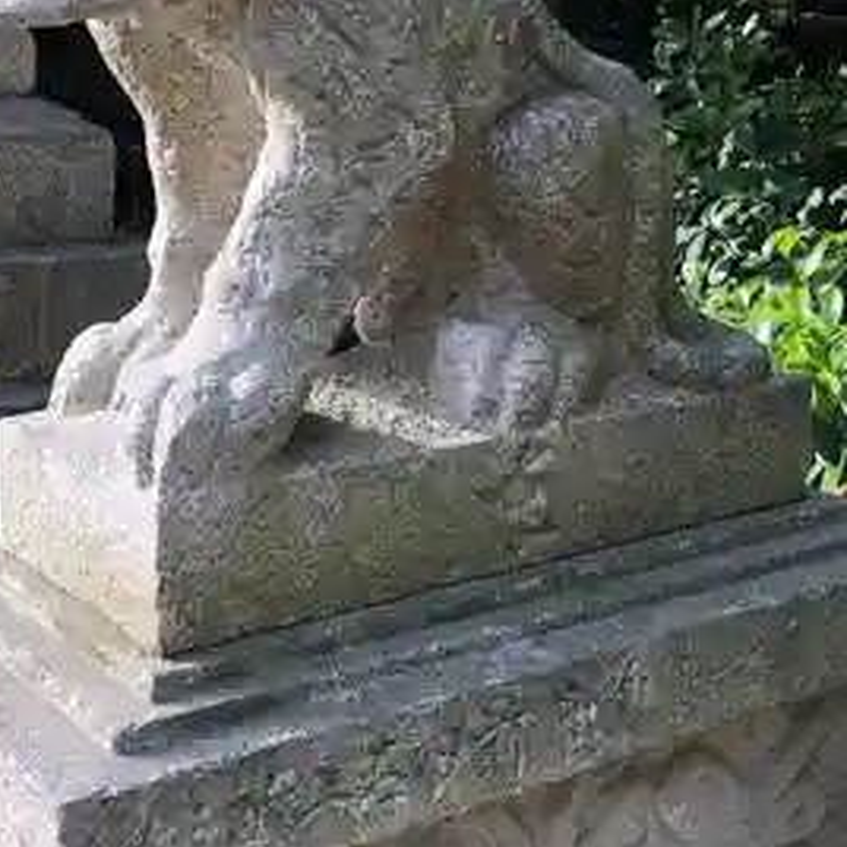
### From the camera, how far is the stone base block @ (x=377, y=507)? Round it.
roughly 1.8 metres

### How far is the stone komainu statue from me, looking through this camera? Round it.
roughly 1.8 metres

